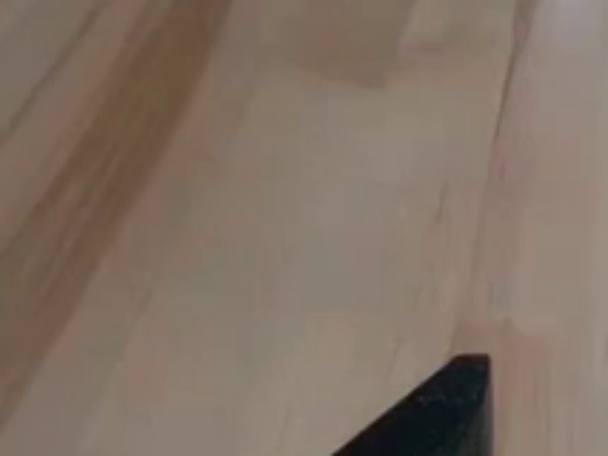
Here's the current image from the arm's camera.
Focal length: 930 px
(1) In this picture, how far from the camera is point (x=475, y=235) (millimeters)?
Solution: 324
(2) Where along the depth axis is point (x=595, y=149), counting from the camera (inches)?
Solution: 14.2
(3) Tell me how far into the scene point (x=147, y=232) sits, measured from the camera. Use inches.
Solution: 12.5
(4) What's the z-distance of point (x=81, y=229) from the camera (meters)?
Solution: 0.316
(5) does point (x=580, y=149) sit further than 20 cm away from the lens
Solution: Yes
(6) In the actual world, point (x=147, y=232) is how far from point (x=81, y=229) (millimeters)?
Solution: 19
